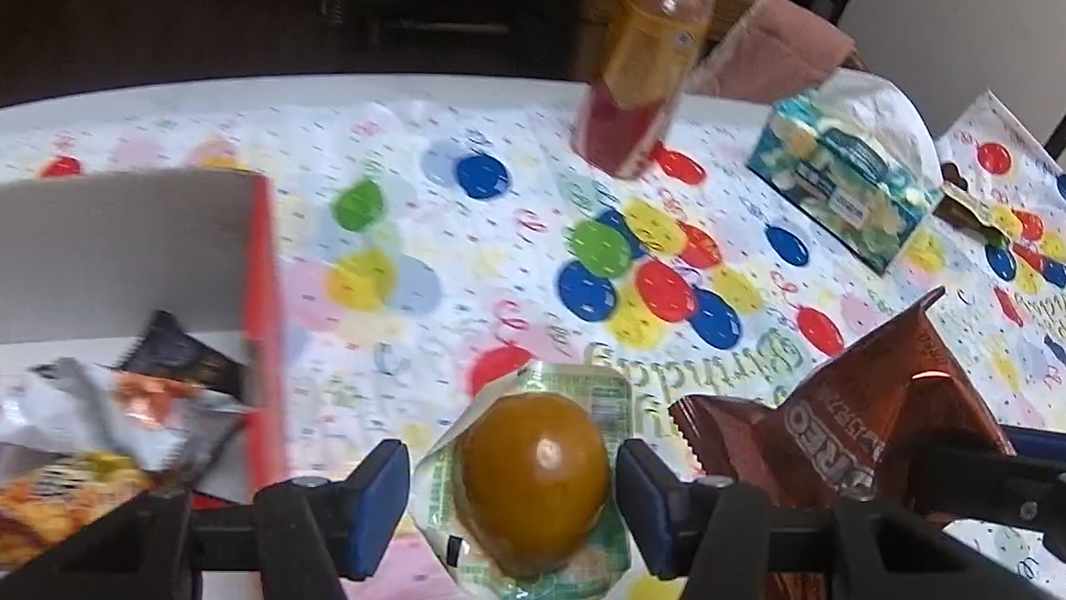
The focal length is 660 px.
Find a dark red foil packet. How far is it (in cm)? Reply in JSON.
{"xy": [850, 429], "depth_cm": 15.9}
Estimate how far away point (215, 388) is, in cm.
28.8
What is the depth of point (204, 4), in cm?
201.6
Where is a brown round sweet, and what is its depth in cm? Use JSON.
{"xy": [532, 464], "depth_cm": 14.1}
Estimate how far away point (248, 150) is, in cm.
44.2
